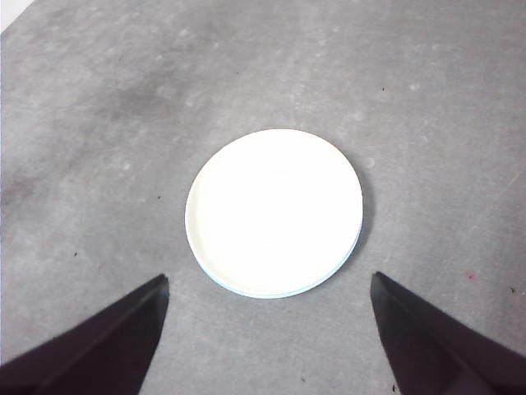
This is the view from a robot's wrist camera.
Question: 0.4 m: is the white plate wider than that? Return a boolean.
Answer: False

Question: What's the range from the camera to the white plate? Give it in m. Just the number.
Answer: 0.445

